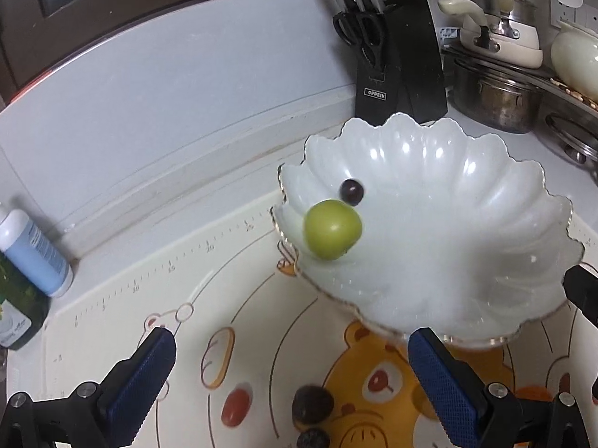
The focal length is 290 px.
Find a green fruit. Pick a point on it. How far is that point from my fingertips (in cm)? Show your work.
Where the fingertips would meet: pixel (291, 323), depth ≈ 13.1 cm
Green fruit: pixel (333, 230), depth ≈ 23.0 cm
Forward = object depth − fingertip depth = 23.0 − 13.1 = 9.9 cm
Right of the fingertips ≈ 3.4 cm
Down from the fingertips ≈ -5.0 cm
Straight-line distance = √(forward² + right² + down²) = √(9.9² + 3.4² + (-5.0)²) = 11.6 cm
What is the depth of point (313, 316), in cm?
23.3
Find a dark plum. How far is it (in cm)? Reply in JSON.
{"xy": [312, 405], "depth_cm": 16.6}
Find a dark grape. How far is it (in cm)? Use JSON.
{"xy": [351, 191], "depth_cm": 29.0}
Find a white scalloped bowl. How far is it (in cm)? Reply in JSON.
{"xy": [504, 221], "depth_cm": 24.3}
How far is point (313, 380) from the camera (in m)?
0.20
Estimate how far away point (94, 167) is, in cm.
30.1
